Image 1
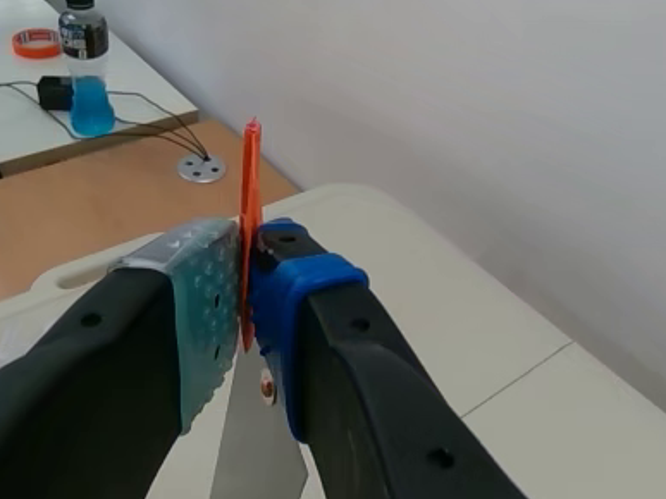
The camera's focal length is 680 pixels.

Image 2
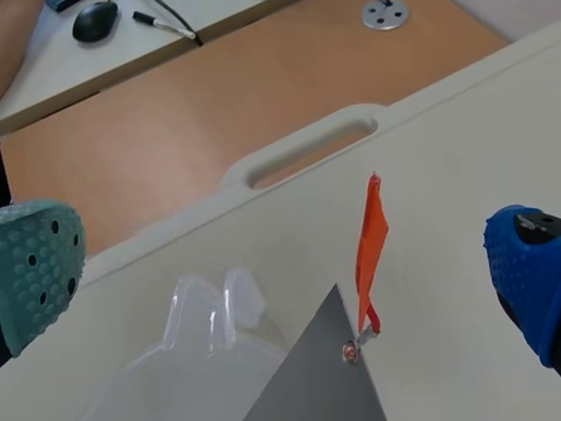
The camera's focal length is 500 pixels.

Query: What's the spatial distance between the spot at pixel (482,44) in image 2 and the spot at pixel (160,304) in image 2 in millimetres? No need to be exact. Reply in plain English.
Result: approx 593 millimetres
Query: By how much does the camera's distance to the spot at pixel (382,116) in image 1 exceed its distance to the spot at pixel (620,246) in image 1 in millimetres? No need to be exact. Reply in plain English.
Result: Roughly 191 millimetres.
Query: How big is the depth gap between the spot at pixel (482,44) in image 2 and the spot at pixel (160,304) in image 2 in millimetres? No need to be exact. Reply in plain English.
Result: It's 373 millimetres farther away.
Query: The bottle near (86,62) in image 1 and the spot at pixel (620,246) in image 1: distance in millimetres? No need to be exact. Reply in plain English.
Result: roughly 785 millimetres
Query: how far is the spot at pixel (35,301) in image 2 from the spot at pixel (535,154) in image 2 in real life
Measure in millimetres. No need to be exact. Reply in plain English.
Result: Roughly 298 millimetres.
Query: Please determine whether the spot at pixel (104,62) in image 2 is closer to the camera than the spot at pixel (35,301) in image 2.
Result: no
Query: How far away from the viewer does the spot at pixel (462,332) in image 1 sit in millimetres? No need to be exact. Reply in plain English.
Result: It's 543 millimetres away.
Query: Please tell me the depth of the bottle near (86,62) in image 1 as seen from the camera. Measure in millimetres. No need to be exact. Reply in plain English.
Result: It's about 996 millimetres away.
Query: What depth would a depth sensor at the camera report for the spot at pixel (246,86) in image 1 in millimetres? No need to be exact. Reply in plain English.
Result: I'd estimate 1046 millimetres.
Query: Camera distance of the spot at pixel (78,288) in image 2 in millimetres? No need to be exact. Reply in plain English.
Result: Its depth is about 317 millimetres.
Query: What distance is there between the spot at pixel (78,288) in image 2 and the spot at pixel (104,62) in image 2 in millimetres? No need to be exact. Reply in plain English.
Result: Somewhere around 580 millimetres.
